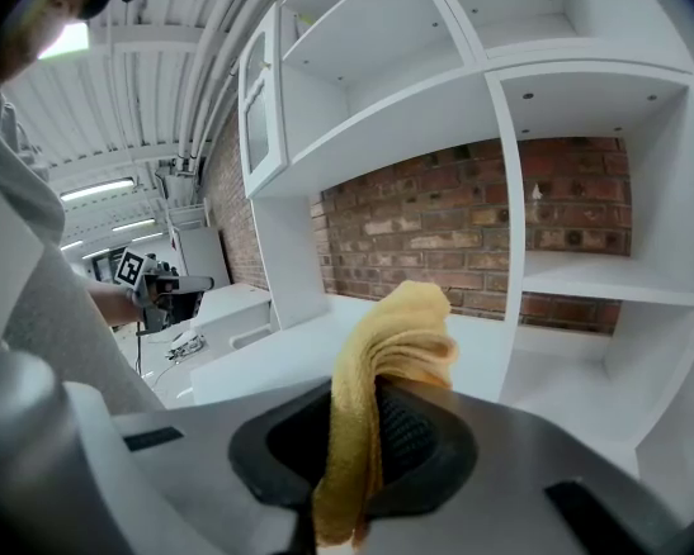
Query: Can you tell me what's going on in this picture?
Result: A gripper holds a folded yellow cloth in front of a white desk and shelving unit against a brick wall, while a person stands at the left with a handheld device.
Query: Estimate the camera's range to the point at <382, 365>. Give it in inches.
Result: 3.8 in.
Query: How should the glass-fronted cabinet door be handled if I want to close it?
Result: Swing it gently by its frame.
